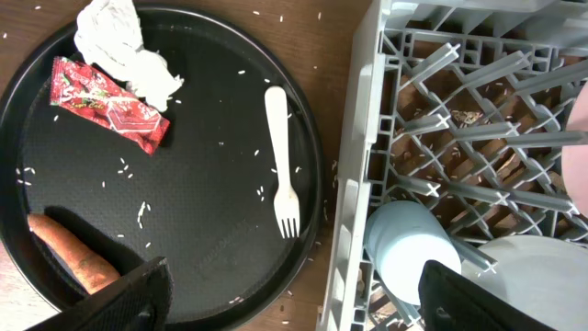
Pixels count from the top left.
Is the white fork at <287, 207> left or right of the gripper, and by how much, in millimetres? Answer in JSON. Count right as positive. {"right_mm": -6}
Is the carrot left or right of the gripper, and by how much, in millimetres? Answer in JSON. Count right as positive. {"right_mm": -205}
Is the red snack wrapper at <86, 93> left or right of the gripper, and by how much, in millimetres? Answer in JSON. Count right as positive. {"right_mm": -224}
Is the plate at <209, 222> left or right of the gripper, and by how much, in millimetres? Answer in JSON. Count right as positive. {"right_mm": -92}
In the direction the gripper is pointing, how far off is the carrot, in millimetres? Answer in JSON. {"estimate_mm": 161}
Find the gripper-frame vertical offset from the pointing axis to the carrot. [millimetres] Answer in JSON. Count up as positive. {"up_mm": -162}
